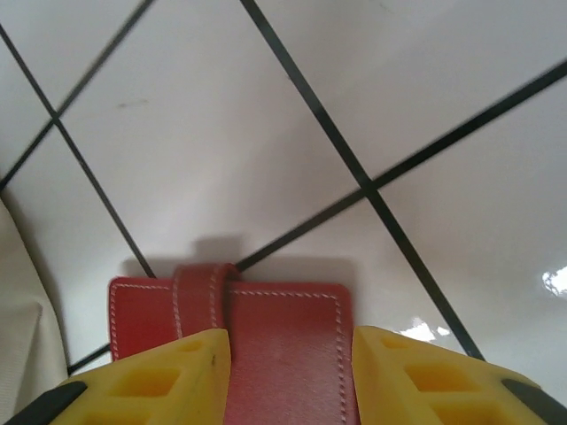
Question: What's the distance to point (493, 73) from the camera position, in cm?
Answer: ~9.3 cm

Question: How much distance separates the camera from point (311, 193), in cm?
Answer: ~11.8 cm

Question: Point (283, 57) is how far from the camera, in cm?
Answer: ~11.2 cm

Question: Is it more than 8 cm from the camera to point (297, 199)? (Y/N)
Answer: Y

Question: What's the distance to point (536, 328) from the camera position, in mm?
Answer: ~101 mm

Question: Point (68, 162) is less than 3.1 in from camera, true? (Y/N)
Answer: N

